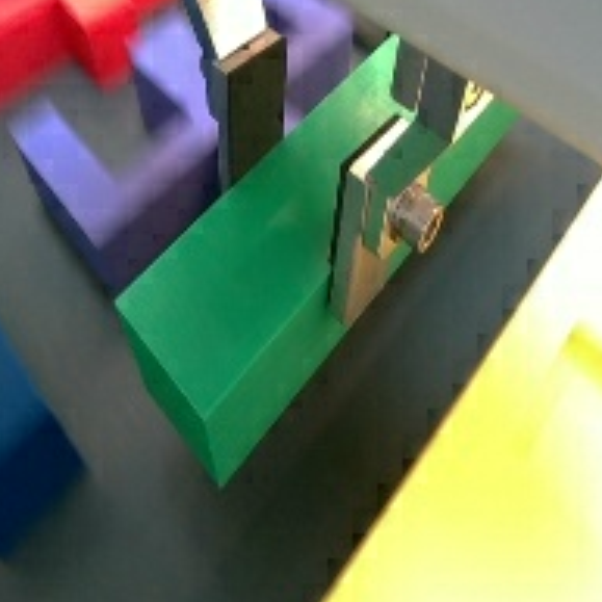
**Question:** Out of pixel (241, 341) and pixel (95, 188), which is closer in?
**Answer:** Pixel (241, 341)

**Question:** Given 2 inches, is pixel (531, 547) nearer the camera than that? (Y/N)
**Answer:** N

**Question:** Give an estimate of the distance between pixel (241, 341) and pixel (288, 282).
**Answer:** ~0.7 inches

**Question:** What's the distance to pixel (288, 282) from the camera position?
**Answer:** ~5.1 inches

**Question:** What distance is pixel (4, 569) from the camera at?
**Answer:** ~6.1 inches

**Question:** Tell me if pixel (544, 444) is nearer to the camera than 10 inches. (Y/N)
**Answer:** Y

